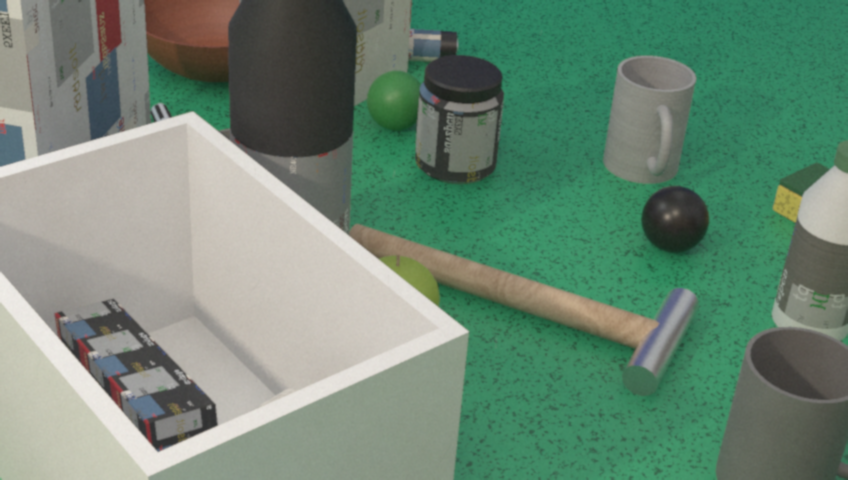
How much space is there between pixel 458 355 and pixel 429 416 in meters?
0.041

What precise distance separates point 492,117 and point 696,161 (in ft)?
0.731

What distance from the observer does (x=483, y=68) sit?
1.174 m

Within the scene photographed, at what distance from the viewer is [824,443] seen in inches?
32.79

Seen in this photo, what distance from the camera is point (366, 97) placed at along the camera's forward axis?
1.316 metres

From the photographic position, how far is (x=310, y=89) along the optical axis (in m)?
0.885

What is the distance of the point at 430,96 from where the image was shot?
1.159m

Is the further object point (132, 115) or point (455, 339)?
point (132, 115)

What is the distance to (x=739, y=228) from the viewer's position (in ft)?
3.818

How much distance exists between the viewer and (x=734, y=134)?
4.289 ft

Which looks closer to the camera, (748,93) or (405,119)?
(405,119)

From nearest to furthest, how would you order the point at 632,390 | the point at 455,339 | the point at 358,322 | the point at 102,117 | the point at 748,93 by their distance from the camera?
1. the point at 455,339
2. the point at 358,322
3. the point at 632,390
4. the point at 102,117
5. the point at 748,93

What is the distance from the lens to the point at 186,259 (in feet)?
3.189

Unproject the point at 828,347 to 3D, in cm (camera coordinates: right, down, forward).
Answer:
(26.6, 7.1, 87.1)

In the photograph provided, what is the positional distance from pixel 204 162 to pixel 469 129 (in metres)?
0.316

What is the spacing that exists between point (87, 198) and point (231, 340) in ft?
0.502

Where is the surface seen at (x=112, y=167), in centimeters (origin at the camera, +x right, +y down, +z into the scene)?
(-21.0, -4.9, 89.0)
